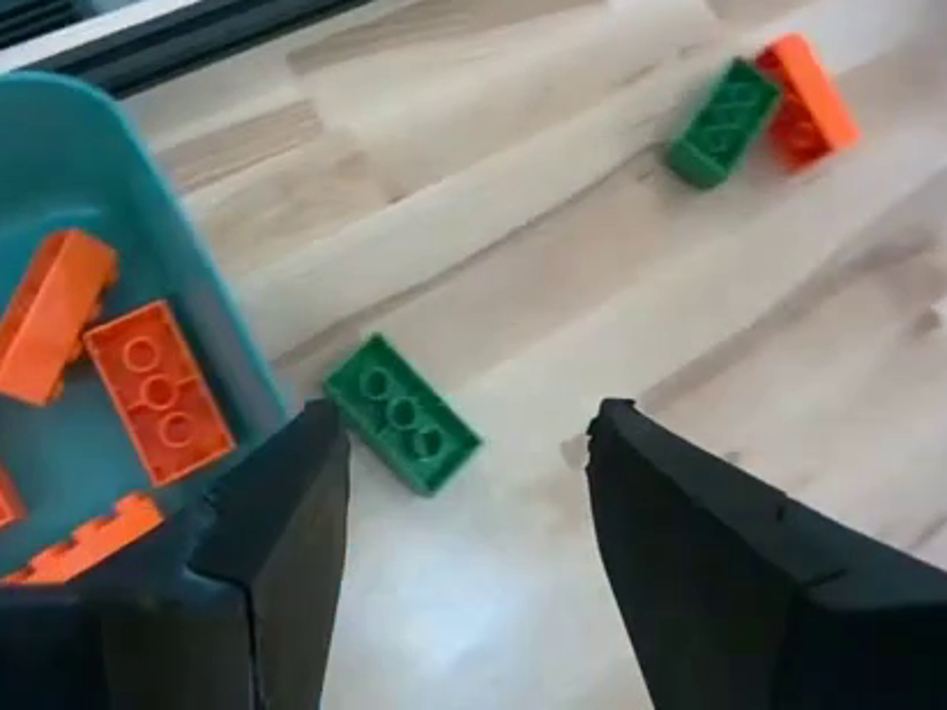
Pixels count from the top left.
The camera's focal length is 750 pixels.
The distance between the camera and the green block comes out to 11.9 inches.
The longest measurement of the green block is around 2.5 inches.
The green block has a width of 1.4 inches.
